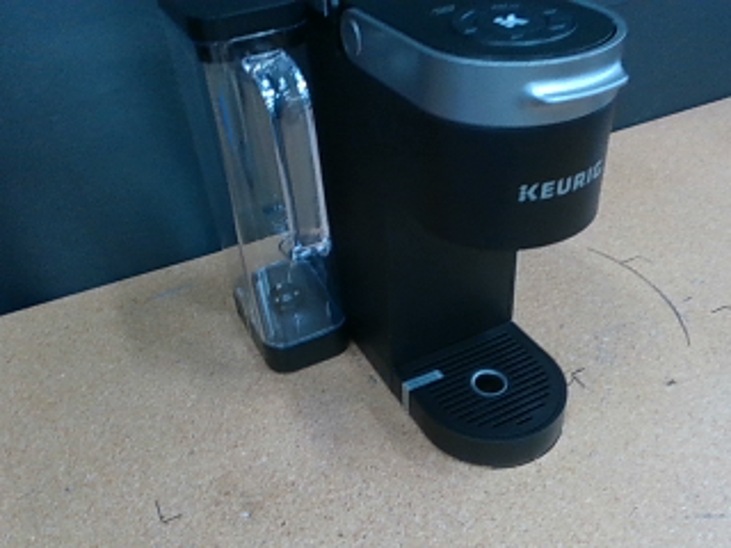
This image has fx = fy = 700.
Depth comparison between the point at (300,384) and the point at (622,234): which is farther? the point at (622,234)
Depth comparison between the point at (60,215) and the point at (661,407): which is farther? the point at (60,215)
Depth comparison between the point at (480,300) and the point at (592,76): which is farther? the point at (480,300)
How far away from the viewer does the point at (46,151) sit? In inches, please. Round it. about 25 in
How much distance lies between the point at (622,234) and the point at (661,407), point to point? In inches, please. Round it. about 10 in
